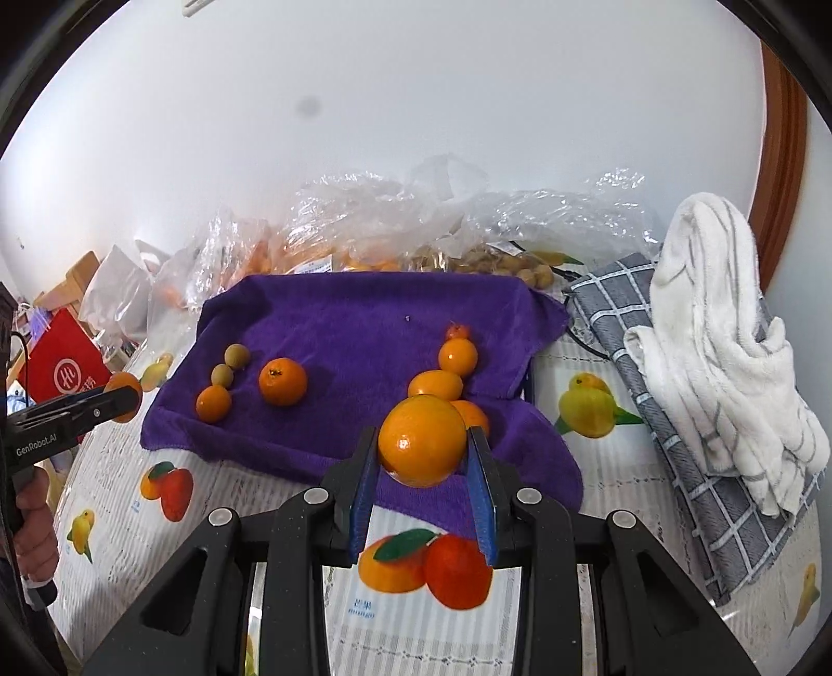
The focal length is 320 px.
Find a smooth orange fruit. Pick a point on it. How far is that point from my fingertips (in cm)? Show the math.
Where the fingertips would meet: at (424, 442), depth ≈ 12.9 cm
Smooth orange fruit: at (423, 440), depth ≈ 10.0 cm
Forward = object depth - fingertip depth = 10.0 - 12.9 = -2.9 cm
Right of the fingertips ≈ -0.1 cm
Down from the fingertips ≈ -0.9 cm
Total distance = √(forward² + right² + down²) = √((-2.9)² + (-0.1)² + (-0.9)²) = 3.0 cm
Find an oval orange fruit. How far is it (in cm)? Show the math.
Location: (440, 384)
Edge pixels: (410, 381), (462, 387)
Apparent size = √((462 - 410)² + (387 - 381)²) = 52 px
Physical size ≈ 3.8 cm
Distance from the camera = focal length × physical size / apparent size = 320 × 3.8 / 52 = 23.4 cm
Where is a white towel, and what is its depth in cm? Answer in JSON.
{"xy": [694, 334], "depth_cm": 17.8}
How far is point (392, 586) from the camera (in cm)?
15.9
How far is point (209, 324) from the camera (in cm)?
30.2
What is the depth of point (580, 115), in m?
0.259
